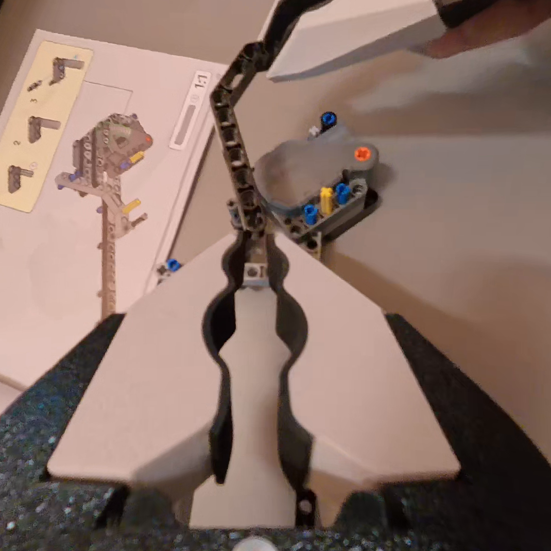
Question: please estimate depth for the spot at pixel <32, 222>
Answer: 22.2 cm

Question: please estimate depth for the spot at pixel <289, 504>
Answer: 18.3 cm

Question: please estimate depth for the spot at pixel <79, 446>
Answer: 6.6 cm

Question: please estimate depth for the spot at pixel <290, 37>
Answer: 14.1 cm

Question: please estimate depth for the spot at pixel <26, 346>
Answer: 20.9 cm

